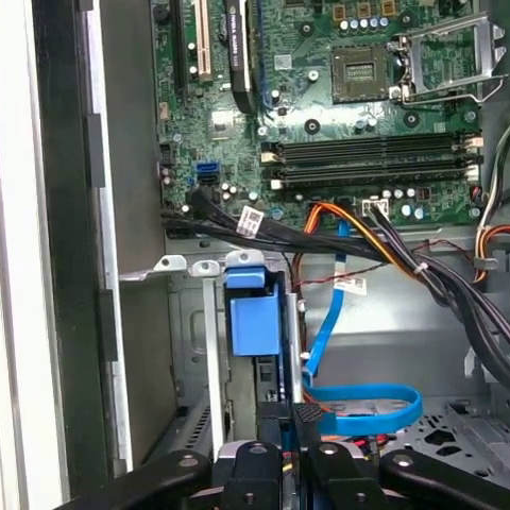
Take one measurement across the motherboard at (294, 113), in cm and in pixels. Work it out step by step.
Real span ≈ 24.7 cm
Endpoints: (157, 113), (478, 113)
Span in the image = 478 − 157 = 321 px
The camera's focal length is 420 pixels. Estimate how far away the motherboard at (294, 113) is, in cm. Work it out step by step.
Distance = focal length × real span ÷ span in the image = 420 × 24.7 ÷ 321 = 32.3 cm
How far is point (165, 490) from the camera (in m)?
0.097
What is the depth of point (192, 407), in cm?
35.3
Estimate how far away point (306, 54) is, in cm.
32.7
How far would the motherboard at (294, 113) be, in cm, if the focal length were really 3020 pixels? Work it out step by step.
Distance = focal length × real span ÷ span in the image = 3020 × 24.7 ÷ 321 = 232.4 cm
